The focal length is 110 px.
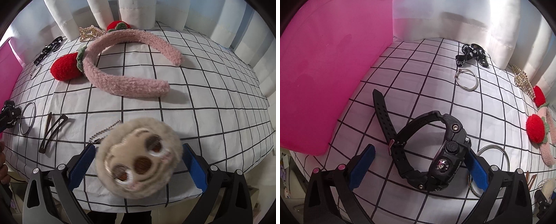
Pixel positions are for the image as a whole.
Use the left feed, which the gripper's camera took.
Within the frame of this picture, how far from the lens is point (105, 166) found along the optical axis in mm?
69

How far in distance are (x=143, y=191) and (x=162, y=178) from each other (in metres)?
0.019

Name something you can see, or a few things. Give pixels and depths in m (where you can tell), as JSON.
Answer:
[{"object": "motion-blurred beige plush face charm", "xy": [138, 160], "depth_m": 0.070}, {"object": "ball chain", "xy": [105, 131]}]

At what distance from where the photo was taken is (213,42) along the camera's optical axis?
204mm

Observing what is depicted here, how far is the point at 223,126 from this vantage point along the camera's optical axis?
117 mm

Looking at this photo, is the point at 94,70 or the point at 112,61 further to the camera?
the point at 112,61

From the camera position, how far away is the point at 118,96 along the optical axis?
13.2cm

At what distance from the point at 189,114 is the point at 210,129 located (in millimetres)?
38

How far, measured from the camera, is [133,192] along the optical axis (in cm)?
6.6

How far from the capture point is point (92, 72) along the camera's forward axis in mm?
113

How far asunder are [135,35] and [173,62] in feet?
0.295

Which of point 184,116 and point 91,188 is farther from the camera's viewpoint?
point 184,116

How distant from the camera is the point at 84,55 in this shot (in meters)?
0.119

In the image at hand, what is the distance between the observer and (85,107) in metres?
0.126

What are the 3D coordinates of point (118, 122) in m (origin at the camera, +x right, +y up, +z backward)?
(-0.022, -0.006, -0.120)

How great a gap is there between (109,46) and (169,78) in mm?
137

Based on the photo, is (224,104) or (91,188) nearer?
(91,188)

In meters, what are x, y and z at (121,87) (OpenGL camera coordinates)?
(-0.019, 0.033, -0.113)
